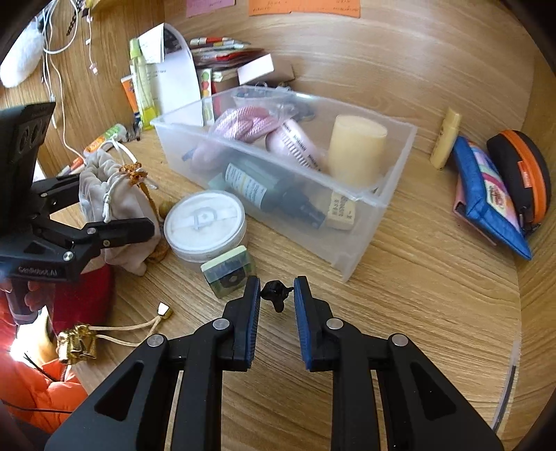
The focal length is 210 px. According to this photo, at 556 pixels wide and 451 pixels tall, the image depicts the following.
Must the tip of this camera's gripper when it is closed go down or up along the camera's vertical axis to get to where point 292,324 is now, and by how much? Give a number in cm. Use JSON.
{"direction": "down", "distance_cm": 2.6}

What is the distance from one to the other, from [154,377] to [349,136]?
206 millimetres

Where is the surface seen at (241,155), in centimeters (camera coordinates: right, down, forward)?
(-2.3, -5.2, 14.1)

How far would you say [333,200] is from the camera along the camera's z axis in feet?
0.37

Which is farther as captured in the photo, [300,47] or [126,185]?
[300,47]

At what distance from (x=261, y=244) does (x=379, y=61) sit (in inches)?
13.24

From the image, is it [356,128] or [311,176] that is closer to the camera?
[311,176]

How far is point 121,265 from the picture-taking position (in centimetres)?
14.0

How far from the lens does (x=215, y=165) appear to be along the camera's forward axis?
17.5 cm

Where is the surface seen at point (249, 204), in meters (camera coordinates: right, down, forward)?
(-0.021, -0.022, 0.181)

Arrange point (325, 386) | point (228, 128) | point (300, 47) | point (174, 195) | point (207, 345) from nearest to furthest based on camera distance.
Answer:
point (207, 345), point (325, 386), point (228, 128), point (174, 195), point (300, 47)

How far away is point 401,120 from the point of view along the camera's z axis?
281 millimetres

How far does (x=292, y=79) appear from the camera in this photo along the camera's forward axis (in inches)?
12.68

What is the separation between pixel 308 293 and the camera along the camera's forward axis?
9.7 cm

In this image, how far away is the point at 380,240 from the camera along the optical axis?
0.577 feet

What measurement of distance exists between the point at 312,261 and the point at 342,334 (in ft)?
0.32

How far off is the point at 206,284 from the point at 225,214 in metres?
0.06

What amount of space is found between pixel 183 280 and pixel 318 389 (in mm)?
124

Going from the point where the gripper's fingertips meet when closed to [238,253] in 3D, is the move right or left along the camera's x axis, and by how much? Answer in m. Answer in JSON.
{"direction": "left", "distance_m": 0.025}

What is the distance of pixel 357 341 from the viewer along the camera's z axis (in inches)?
2.52

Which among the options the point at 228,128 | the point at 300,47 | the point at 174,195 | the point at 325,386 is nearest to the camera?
the point at 325,386

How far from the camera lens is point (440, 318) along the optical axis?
123mm

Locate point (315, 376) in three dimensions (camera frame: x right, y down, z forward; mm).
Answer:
(25, 90, 109)

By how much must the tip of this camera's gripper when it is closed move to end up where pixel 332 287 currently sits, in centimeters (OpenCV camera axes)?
(4.1, 0.5, 2.0)

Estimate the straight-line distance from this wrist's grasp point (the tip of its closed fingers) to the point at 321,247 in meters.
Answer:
0.05

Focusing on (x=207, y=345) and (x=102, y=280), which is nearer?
(x=207, y=345)

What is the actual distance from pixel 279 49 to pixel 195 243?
379mm
